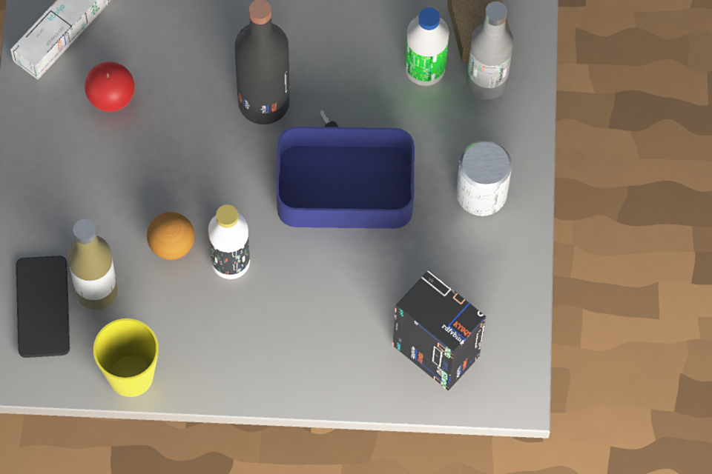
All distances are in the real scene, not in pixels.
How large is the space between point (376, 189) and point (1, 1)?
1105 mm

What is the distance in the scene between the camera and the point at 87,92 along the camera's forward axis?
13.435ft

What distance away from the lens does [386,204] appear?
4.08 m

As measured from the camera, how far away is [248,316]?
13.179 feet

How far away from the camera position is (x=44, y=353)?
3.98m

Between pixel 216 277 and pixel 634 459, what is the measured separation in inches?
36.55

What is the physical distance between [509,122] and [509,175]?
0.17 metres

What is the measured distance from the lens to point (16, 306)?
4.02m

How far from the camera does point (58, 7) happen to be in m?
4.15

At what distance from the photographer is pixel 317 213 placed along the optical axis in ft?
13.19

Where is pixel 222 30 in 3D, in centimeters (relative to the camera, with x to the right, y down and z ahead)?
(-19.7, -30.6, 418.5)

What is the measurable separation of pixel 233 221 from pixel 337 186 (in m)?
0.26

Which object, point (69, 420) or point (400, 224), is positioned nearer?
point (400, 224)

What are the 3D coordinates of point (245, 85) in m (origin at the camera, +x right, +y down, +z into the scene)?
(-0.158, -0.216, 4.024)

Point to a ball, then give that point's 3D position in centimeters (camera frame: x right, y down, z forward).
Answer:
(170, 235), at (-26.1, -0.2, 399.1)

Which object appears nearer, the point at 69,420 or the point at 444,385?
the point at 444,385

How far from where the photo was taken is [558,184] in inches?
189.11
